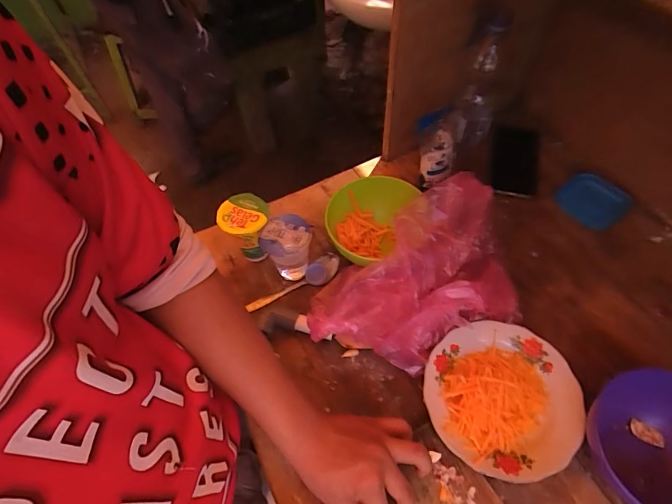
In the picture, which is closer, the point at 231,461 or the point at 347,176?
the point at 231,461

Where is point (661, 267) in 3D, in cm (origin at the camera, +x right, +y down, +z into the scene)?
(46.6, 2.2, 56.4)

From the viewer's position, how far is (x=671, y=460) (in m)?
0.423

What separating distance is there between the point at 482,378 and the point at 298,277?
28.9cm

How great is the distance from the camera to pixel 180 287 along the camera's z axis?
1.102 ft

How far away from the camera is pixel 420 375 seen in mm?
501

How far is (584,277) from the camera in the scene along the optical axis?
56.2 centimetres

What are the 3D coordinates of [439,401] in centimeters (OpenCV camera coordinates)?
(12.5, 18.1, 47.3)

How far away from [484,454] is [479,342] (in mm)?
142

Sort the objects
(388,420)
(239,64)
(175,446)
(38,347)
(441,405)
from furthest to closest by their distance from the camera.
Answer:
(239,64) > (441,405) > (388,420) > (175,446) > (38,347)

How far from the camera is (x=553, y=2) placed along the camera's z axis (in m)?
0.550

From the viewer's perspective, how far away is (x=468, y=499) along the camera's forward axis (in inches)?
16.57

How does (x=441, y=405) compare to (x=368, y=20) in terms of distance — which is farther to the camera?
(x=368, y=20)

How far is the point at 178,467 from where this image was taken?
0.276 meters

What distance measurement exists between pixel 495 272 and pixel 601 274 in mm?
161

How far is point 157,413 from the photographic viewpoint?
10.64 inches

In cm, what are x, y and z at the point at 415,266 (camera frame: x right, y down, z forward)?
(10.0, 1.8, 49.7)

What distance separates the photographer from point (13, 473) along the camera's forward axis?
17.9 cm

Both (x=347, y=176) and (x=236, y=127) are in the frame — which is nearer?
(x=347, y=176)

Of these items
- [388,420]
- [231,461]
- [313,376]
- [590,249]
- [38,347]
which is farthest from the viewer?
[590,249]

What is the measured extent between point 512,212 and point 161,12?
105.5cm

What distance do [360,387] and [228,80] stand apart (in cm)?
118.3

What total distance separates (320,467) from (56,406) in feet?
0.864
